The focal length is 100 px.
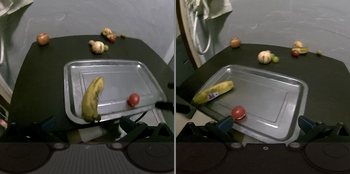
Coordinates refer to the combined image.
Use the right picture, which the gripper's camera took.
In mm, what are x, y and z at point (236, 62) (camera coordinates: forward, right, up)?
(447, -124, 116)

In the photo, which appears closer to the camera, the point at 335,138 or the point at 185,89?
the point at 335,138

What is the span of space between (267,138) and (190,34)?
853mm

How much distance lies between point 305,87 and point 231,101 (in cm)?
23.2

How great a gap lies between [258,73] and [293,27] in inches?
13.83

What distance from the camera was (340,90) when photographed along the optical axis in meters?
0.299

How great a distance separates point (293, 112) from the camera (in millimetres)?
249

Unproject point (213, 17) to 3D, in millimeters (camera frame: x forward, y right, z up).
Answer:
(484, -331, 462)

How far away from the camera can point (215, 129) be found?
7.2 centimetres

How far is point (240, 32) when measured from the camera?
23.44 inches

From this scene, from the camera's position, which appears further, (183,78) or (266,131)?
(183,78)

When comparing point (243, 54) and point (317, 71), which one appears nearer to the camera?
point (317, 71)

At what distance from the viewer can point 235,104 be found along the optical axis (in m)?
0.276

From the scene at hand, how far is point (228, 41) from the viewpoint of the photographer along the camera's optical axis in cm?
67.4

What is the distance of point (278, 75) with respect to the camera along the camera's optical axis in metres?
0.337

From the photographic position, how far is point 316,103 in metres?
0.266

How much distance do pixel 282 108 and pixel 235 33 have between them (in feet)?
1.990
